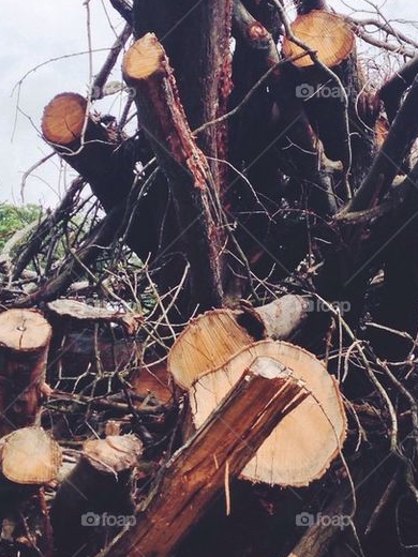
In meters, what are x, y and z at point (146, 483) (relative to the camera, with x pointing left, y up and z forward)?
(0.21, -0.71, 3.21)

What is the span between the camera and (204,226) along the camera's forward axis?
11.6 feet

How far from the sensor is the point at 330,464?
9.21 feet

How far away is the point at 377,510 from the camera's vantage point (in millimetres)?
2942

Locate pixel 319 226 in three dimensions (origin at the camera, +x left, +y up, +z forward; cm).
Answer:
(-51, 24, 409)

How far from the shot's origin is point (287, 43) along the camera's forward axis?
402cm

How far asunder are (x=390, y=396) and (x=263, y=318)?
591 millimetres

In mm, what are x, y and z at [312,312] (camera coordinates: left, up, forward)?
(-427, -137, 3699)

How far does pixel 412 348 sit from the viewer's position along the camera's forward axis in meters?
3.48

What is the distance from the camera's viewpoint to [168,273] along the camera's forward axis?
13.8ft

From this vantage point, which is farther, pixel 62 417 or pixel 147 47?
pixel 62 417

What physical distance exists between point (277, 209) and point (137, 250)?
75 cm

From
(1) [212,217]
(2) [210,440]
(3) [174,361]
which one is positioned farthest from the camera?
(1) [212,217]

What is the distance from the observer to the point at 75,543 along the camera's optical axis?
3.23 m

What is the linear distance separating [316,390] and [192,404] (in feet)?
1.29

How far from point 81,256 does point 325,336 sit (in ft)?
4.31

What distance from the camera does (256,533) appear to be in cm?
287

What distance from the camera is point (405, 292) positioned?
369 cm

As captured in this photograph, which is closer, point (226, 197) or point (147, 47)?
point (147, 47)

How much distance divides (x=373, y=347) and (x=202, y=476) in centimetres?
141

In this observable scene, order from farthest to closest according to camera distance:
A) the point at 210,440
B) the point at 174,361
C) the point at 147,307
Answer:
the point at 147,307 → the point at 174,361 → the point at 210,440

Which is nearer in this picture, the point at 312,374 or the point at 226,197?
the point at 312,374

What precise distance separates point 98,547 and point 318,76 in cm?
220
